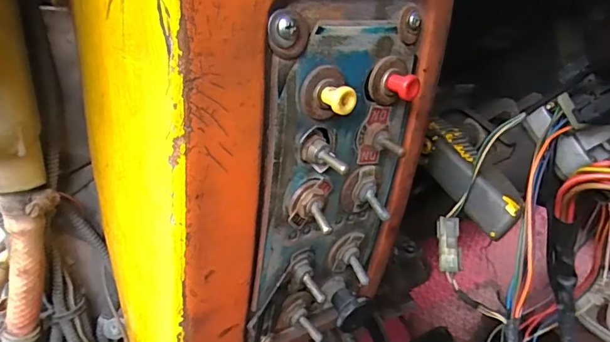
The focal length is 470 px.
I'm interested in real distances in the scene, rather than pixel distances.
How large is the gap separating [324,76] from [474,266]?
0.923 m

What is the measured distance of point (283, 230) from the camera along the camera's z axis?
250 millimetres

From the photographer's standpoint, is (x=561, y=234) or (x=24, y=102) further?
(x=561, y=234)

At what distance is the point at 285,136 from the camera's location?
0.729 ft

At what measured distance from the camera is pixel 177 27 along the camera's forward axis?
169 mm

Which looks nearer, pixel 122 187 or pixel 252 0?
pixel 252 0

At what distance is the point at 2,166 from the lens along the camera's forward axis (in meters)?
0.250

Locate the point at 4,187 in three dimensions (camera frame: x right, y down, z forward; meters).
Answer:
(-0.168, 0.009, 0.261)

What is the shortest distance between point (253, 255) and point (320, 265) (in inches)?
2.45

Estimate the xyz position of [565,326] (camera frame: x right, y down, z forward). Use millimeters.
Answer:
(204, 122, 367)

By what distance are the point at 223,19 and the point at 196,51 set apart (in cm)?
1.6

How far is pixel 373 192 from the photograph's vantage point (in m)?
0.267

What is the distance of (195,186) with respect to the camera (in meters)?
0.200

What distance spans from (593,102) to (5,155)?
319 millimetres

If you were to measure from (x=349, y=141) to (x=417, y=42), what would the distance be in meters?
0.065

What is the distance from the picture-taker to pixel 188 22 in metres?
0.170

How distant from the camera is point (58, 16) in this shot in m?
0.285

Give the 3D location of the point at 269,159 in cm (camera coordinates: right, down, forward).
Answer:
(-1.7, -0.6, 22.3)

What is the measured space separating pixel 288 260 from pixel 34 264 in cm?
15.8

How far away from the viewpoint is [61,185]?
31.8 centimetres

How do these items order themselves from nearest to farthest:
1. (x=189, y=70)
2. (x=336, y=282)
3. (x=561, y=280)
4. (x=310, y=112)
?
(x=189, y=70), (x=310, y=112), (x=336, y=282), (x=561, y=280)

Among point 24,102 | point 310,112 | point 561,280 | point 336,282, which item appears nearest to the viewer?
point 310,112

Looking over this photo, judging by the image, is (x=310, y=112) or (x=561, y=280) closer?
(x=310, y=112)
